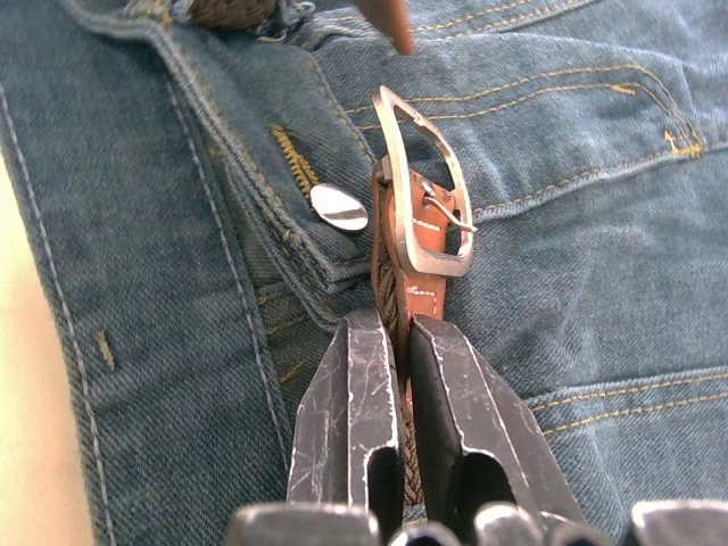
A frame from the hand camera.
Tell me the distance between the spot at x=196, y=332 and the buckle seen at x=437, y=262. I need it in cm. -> 6 cm
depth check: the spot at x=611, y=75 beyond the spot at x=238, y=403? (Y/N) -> Y
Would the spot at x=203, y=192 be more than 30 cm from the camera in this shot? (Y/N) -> N
